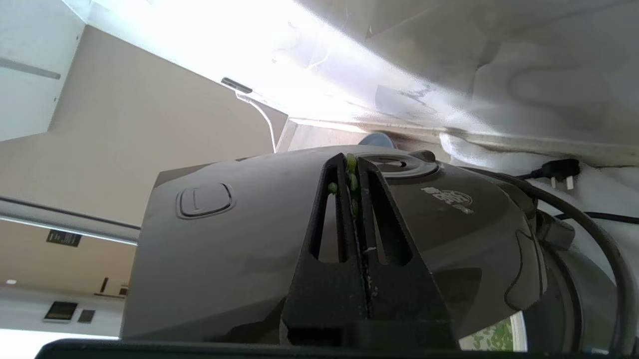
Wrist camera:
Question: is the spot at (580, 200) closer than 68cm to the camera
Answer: Yes

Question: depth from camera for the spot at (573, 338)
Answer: 22.4cm

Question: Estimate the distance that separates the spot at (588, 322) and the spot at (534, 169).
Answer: 16.8cm

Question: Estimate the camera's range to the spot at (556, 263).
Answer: 24.0cm

